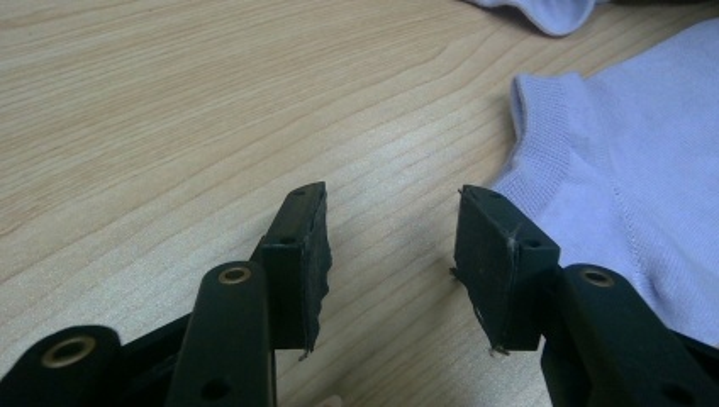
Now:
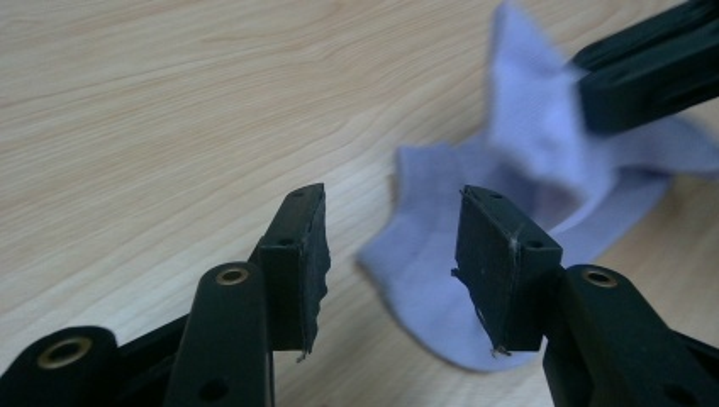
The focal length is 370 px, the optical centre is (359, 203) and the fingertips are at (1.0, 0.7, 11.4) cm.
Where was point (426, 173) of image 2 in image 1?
[552, 109]
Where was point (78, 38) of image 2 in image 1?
out of view
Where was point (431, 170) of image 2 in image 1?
[558, 105]
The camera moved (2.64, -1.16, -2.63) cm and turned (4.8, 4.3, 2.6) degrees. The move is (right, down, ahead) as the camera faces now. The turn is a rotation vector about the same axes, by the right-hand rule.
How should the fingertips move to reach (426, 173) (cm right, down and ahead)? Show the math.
In image 1: (552, 109)
Lens distortion: small
With the camera's turn undone = (552, 109) rotated by (-4.8, -4.3, -2.6) degrees = (511, 136)
Shift in x = 511 − 426 = 85 px
Pixels from centre = 511 − 359 = 152 px
Depth = (focal length × move right − pixels from centre × move ahead) ÷ shift = (370 × 2.64 − 152 × (-2.63)) ÷ 85 = (976.8 − (-399.76)) ÷ 85 = 1376.56 ÷ 85 = 16.2 cm
Right of the camera = (x − centre x) × depth ÷ focal length = (426 − 359) × 16.2 ÷ 370 = 2.9 cm
Down from the camera = (y − centre y) × depth ÷ focal length = (173 − 203) × 16.2 ÷ 370 = -1.3 cm
Offset = (right, down, depth) − fingertips = (2.9, -1.3, 16.2) − (1.0, 0.7, 11.4) = (1.9, -2.0, 4.8) cm
Between the fingers? no
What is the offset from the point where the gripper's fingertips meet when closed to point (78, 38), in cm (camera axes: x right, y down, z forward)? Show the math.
In image 1: out of view, so can't triangulate
Estimated depth ≈ 20.1 cm
Right of the camera ≈ -15.5 cm
Down from the camera ≈ -9.1 cm
Offset = (right, down, depth) − fingertips = (-15.5, -9.1, 20.1) − (1.0, 0.7, 11.4) = (-16.5, -9.8, 8.7) cm
Between the fingers? no
